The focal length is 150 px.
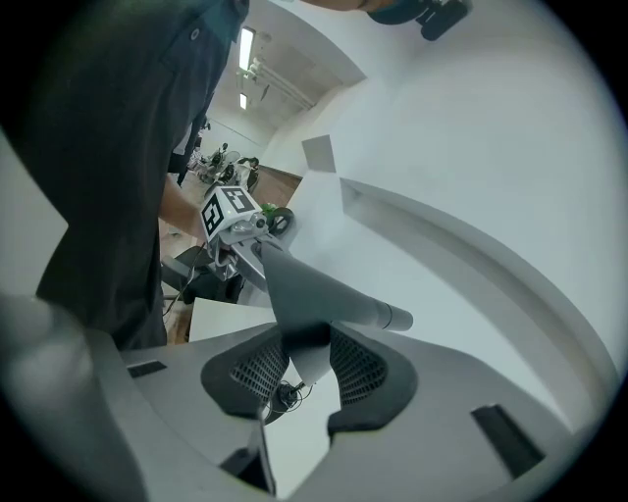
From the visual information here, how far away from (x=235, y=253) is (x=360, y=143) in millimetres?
840

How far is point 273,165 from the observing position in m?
2.44

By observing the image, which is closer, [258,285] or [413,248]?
[258,285]

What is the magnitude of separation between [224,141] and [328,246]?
6.26m

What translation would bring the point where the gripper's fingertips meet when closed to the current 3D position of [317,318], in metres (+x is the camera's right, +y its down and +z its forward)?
(0.010, 0.001, 0.003)

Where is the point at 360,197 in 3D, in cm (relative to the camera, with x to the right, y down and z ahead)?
(27.3, -29.8, 81.7)

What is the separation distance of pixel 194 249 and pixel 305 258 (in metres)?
1.02

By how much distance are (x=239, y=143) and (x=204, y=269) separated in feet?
18.99

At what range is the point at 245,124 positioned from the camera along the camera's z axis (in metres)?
4.31

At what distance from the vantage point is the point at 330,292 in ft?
0.39

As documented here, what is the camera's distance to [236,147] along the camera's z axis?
460.4 cm

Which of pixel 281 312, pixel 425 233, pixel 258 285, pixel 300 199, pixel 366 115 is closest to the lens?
pixel 281 312

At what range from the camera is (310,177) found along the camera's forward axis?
3.131 ft

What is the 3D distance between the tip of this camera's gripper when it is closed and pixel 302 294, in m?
0.02

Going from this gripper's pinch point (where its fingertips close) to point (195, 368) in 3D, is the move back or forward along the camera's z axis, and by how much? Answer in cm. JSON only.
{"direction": "back", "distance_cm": 6.5}

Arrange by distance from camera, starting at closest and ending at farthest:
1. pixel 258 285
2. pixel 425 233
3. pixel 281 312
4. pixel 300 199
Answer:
pixel 281 312
pixel 258 285
pixel 425 233
pixel 300 199

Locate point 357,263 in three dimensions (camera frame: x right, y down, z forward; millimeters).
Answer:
(214, 70, 702)

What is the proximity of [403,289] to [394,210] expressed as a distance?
0.36 metres

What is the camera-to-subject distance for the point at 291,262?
11.3 cm

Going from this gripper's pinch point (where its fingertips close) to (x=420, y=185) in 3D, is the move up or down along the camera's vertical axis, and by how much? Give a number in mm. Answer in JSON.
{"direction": "up", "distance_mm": 263}

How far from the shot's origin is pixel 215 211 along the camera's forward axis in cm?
19.8

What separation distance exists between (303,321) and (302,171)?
1.43m

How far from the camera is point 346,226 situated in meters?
0.83

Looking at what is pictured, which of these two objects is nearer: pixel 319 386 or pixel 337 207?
pixel 319 386

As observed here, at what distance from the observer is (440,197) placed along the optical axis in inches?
13.96

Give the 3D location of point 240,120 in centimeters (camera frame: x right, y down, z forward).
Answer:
(-270.8, -480.1, 417.0)
